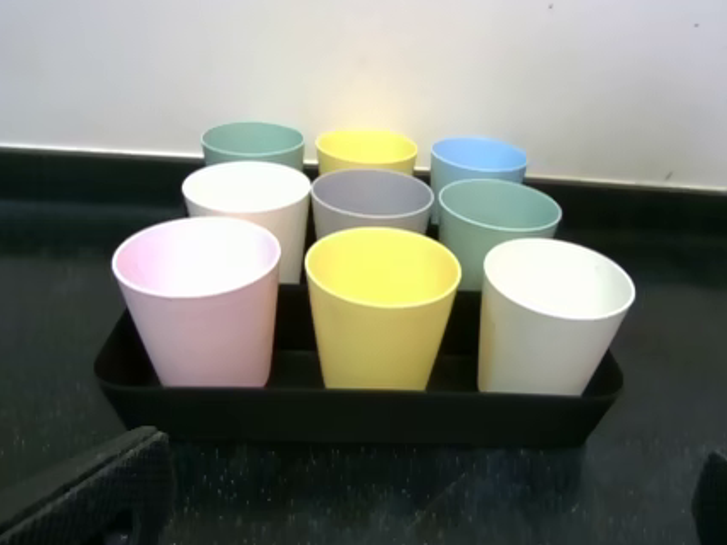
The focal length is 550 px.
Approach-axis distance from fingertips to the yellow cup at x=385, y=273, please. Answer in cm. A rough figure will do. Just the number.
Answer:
20
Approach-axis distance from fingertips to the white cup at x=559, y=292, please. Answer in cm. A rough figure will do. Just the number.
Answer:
21
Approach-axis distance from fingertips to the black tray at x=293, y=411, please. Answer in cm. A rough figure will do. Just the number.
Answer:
14
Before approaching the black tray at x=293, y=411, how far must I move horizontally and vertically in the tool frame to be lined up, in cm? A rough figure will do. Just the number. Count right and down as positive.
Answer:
[-6, 9]
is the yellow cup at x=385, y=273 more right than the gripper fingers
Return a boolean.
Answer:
false
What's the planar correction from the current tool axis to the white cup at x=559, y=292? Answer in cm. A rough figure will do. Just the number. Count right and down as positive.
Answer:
[7, 6]
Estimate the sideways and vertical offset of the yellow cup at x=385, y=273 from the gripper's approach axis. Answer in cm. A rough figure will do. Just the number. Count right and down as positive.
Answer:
[-2, 5]
